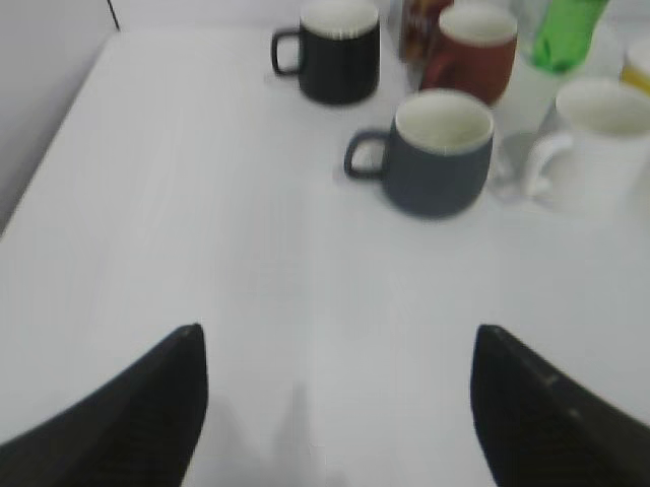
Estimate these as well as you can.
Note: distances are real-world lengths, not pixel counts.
Query: Measure the straight-line distance from the spot at [138, 441] to the spot at [371, 28].
Result: 18.8 inches
Query: Can you tell how far the spot at [371, 28] is from the camera?
Result: 19.4 inches
Query: Could you estimate how far the spot at [207, 354] is from the camera?
Result: 13.7 inches
Query: Estimate depth: the spot at [138, 441].
Result: 3.3 inches
Query: In this picture, how far from the camera is the spot at [456, 230]?
Result: 16.6 inches
Query: Guess how far the spot at [299, 429] is from the lens.
Result: 12.4 inches
